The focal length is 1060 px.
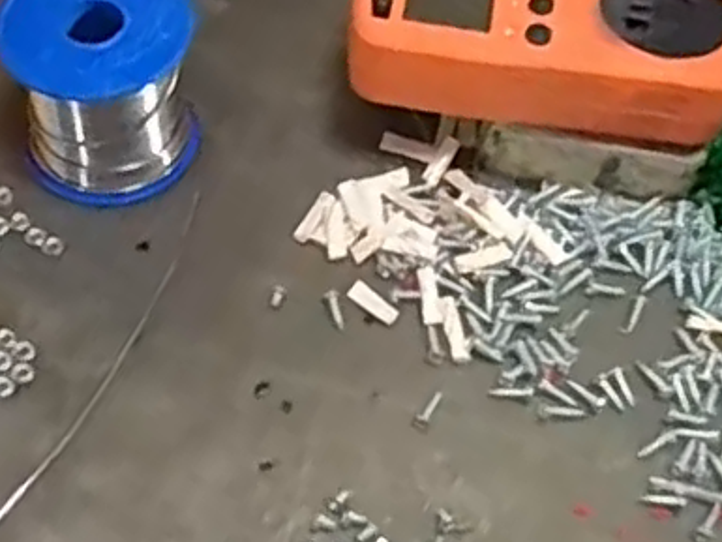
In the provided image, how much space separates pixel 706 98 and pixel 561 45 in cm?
4.9

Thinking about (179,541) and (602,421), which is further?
(602,421)

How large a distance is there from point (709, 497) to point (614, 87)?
0.129 m

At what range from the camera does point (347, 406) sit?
34.1 cm

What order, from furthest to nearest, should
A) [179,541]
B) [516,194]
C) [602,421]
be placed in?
[516,194], [602,421], [179,541]

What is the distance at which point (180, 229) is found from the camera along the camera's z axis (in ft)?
1.208

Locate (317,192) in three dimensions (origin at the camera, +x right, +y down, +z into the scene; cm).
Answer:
(-1.6, -2.8, 38.1)

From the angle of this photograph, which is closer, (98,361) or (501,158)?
(98,361)

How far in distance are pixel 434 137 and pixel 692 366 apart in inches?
4.74

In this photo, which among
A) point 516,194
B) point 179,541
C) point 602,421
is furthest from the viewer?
point 516,194

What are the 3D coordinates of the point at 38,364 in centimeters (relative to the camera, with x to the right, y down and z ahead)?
(-10.4, 3.0, 33.7)

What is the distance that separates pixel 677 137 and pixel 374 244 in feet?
0.347

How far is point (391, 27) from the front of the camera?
343 mm

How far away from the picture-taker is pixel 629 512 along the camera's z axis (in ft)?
1.094

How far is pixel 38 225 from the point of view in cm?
36.4

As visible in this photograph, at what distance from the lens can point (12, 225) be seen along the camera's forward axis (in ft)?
1.185

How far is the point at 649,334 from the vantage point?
0.363m

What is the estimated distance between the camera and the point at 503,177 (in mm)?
387

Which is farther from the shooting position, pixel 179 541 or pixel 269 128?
pixel 269 128

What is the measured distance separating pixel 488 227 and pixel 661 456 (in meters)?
0.093

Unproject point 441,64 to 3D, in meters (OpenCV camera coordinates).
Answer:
(0.026, -0.067, 0.344)

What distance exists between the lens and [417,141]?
39.5 centimetres
